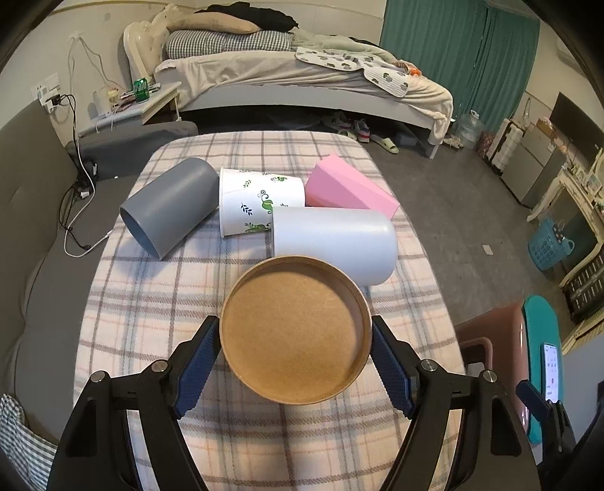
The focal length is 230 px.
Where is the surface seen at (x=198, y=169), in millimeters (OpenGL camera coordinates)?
(-98, 91, -213)

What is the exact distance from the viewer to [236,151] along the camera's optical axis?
34.5 cm

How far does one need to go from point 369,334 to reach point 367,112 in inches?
59.21

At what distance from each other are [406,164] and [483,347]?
137.9 centimetres

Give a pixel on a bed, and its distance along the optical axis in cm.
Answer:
(302, 76), 101.4 cm

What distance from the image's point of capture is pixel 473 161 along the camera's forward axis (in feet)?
5.676

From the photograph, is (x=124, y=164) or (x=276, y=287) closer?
(x=276, y=287)

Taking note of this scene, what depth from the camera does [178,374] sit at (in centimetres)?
6.7

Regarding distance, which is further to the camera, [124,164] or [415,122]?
[415,122]

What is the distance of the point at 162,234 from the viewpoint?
18.6cm

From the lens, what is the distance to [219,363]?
16.9 centimetres

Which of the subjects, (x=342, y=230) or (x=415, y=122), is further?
(x=415, y=122)

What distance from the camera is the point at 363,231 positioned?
0.170 m

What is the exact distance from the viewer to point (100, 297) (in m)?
0.183

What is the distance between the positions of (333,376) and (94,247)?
0.643 m

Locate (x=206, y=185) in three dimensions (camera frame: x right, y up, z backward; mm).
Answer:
(-88, 75, -216)

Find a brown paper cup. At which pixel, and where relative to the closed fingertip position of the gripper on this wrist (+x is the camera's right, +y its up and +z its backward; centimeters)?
(296, 332), offset (0.2, 0.0, 2.4)

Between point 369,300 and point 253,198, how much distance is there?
14.3 centimetres

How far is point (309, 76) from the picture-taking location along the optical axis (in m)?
1.012
